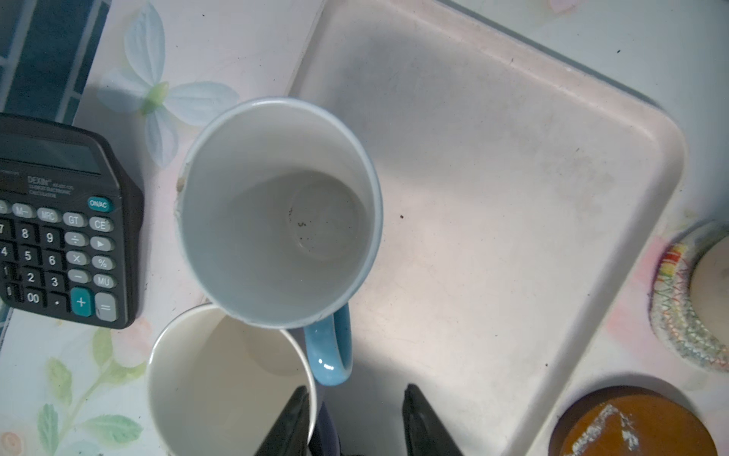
deeper object, the point at (85, 406) vs the point at (537, 357) = the point at (85, 406)
the point at (408, 131) z distance from camera = 19.4 cm
nearer the camera, the point at (253, 115) or the point at (586, 138) = the point at (253, 115)
the point at (156, 239) depth = 21.6 cm
distance between the point at (499, 163) and the point at (85, 406) = 40.5 cm
estimated depth of the point at (499, 163) = 19.1 cm
spatial distance the point at (253, 115) to the point at (408, 131) = 12.8 cm
